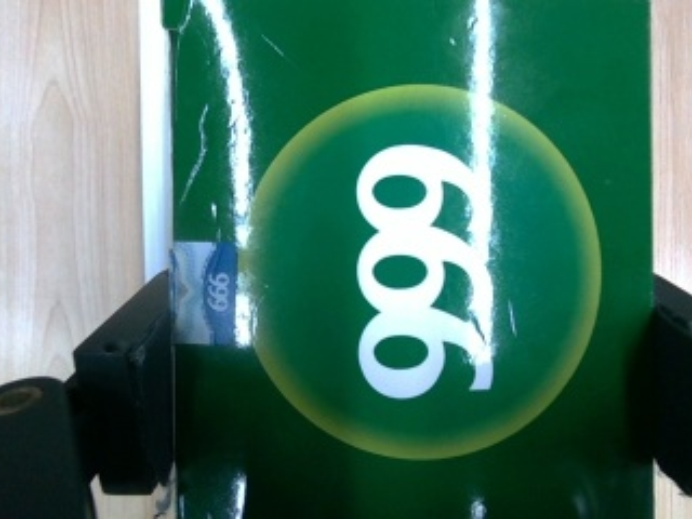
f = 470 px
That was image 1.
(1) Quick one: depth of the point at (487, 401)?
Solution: That's 0.074 m.
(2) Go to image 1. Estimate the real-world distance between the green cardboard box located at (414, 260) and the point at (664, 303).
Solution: Around 0.041 m.
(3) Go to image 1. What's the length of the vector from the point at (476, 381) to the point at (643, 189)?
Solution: The distance is about 0.040 m.
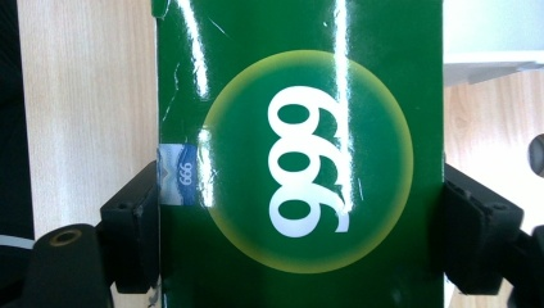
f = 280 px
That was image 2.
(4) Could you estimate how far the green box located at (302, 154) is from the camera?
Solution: Looks like 0.074 m.
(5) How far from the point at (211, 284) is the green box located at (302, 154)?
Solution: approx 0.043 m
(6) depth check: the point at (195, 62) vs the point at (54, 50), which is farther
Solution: The point at (54, 50) is further.
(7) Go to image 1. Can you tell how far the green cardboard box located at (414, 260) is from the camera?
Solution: Estimated at 0.073 m.
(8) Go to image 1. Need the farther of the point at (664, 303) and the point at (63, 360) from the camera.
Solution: My answer is the point at (63, 360).
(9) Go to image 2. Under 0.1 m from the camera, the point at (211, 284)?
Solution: Yep.
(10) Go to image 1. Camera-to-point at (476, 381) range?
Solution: It's 0.074 m away.
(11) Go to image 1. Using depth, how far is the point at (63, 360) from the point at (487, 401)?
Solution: Just about 0.276 m.
